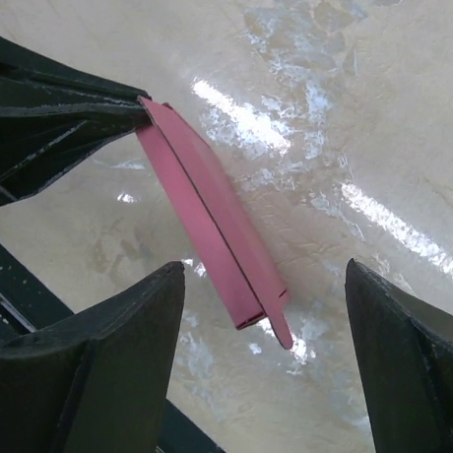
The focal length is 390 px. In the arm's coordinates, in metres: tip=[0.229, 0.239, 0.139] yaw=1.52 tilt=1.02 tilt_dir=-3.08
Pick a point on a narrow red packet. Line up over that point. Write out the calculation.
Narrow red packet: at (242, 271)
Where the gripper would land: (298, 271)
Error right in the picture ≈ -0.019 m
Error up in the picture ≈ 0.000 m
Picture right, in the arm's axes = (cos(yaw), sin(yaw)) = (cos(1.52), sin(1.52)) = (0.051, 0.999)
Picture up, in the arm's axes = (-sin(yaw), cos(yaw)) = (-0.999, 0.051)
Move = error right × picture right + error up × picture up = -0.019 × (0.051, 0.999) + 0.000 × (-0.999, 0.051) = (-0.001, -0.019) m
Goal = tip + move = (0.229, 0.239) + (-0.001, -0.019) = (0.228, 0.220) m
Distance to move = √((-0.001)² + (-0.019)²) = 0.019 m
Lined up before moving (within 0.02 m)? 0.019 < 0.02, so yes
